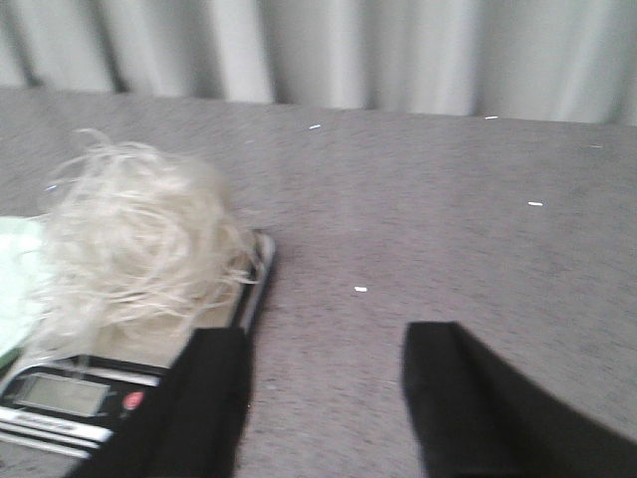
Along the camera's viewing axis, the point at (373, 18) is 587 mm out.
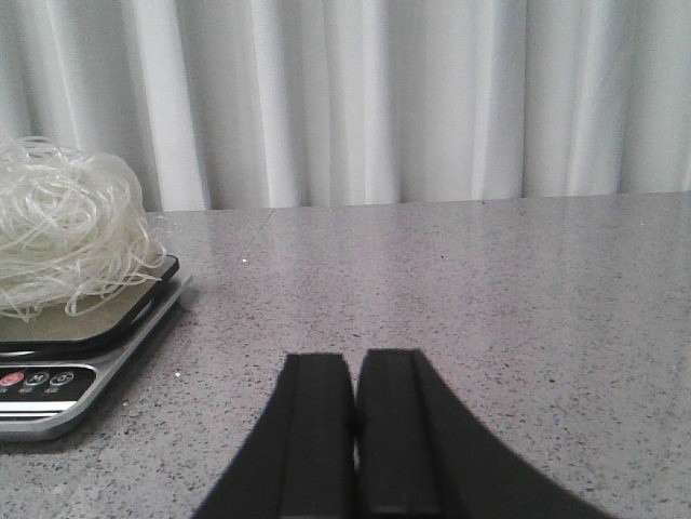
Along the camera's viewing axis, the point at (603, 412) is 291 mm out.
